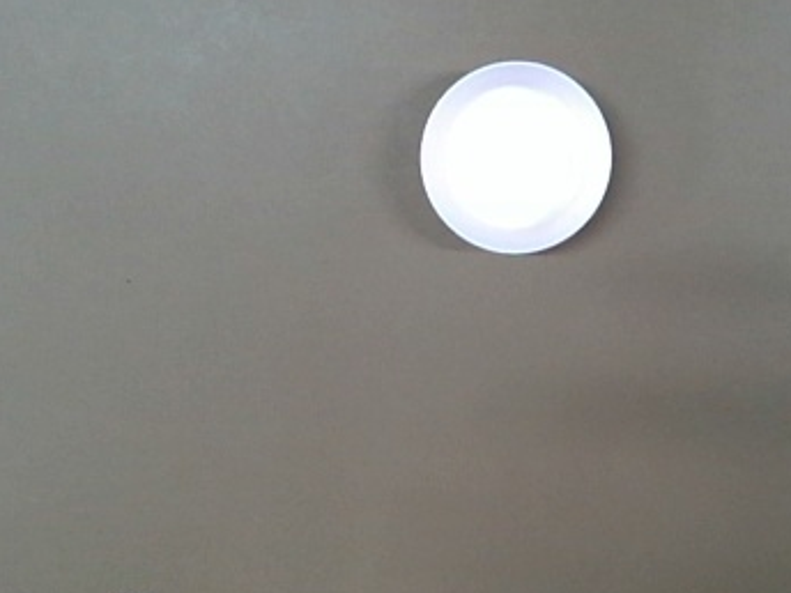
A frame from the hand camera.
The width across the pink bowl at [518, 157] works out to 126 mm.
